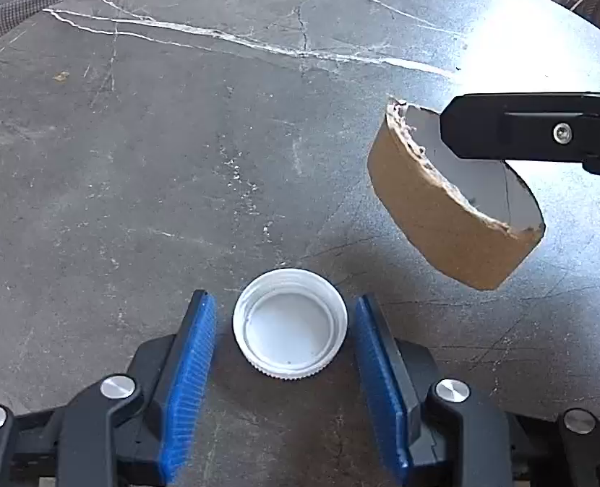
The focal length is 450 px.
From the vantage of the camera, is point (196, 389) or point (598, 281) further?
point (598, 281)

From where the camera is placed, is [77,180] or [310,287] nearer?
[310,287]

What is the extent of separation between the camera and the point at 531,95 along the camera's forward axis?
101 millimetres

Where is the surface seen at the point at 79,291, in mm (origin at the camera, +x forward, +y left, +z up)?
(131, 71, -17)

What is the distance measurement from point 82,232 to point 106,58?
10.4cm

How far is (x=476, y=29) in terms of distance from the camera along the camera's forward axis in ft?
0.72

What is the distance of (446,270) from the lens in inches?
4.09

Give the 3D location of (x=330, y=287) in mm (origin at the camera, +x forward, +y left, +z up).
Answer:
(127, -9, -13)

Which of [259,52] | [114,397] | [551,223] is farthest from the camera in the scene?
[259,52]

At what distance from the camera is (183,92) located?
18.1 cm

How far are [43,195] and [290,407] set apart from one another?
119mm

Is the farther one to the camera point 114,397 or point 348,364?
point 348,364

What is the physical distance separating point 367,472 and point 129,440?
67 mm

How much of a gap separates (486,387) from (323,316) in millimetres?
55

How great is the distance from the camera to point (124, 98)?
0.584 feet

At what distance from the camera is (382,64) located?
196 mm

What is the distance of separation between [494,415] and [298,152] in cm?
12.0

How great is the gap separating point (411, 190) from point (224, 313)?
66 mm

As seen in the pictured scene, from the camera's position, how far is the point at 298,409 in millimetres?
117

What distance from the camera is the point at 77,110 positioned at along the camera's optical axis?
17.4 cm

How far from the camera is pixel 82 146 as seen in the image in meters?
0.16

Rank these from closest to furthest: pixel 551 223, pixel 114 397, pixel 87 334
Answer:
1. pixel 114 397
2. pixel 87 334
3. pixel 551 223

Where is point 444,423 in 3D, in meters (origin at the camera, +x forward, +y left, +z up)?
(0.076, -0.027, -0.034)
